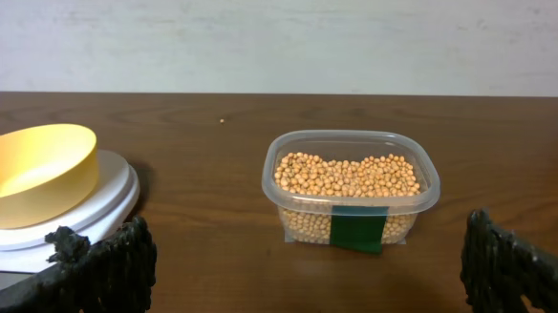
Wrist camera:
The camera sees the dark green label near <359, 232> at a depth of 0.277 meters.
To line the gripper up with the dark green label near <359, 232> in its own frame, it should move 0.050 meters right and 0.120 meters down.
